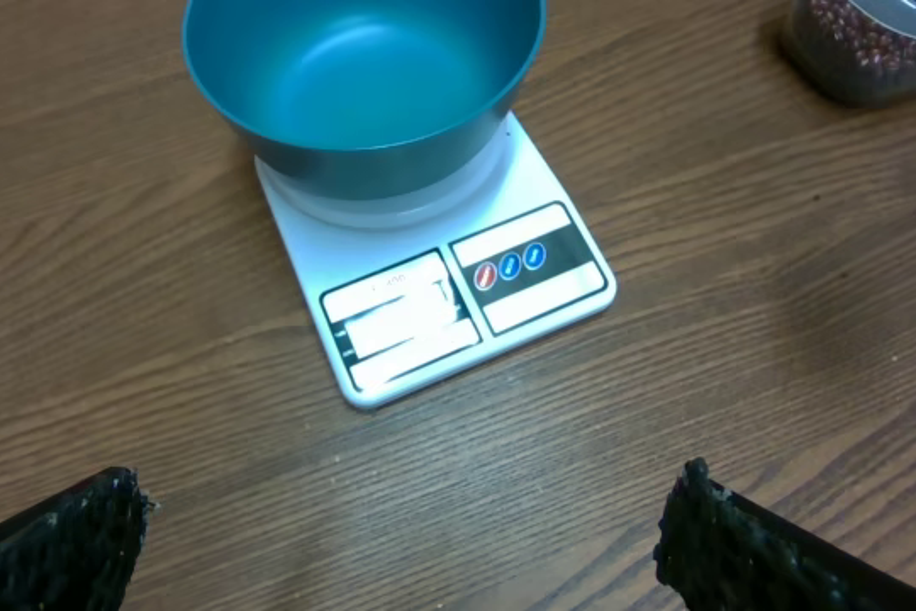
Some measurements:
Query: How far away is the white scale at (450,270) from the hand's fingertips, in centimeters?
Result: From the end effector fingertips to the white scale it is 20.0 cm.
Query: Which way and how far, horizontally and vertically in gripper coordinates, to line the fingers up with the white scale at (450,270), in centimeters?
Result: The sideways and vertical offset from the gripper's axis to the white scale at (450,270) is 2.0 cm to the right and 3.8 cm down.
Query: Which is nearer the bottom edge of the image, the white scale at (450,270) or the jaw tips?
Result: The jaw tips are closer to the bottom edge than the white scale at (450,270).
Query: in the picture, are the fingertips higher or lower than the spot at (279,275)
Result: In the picture, the fingertips appear lower than the spot at (279,275).
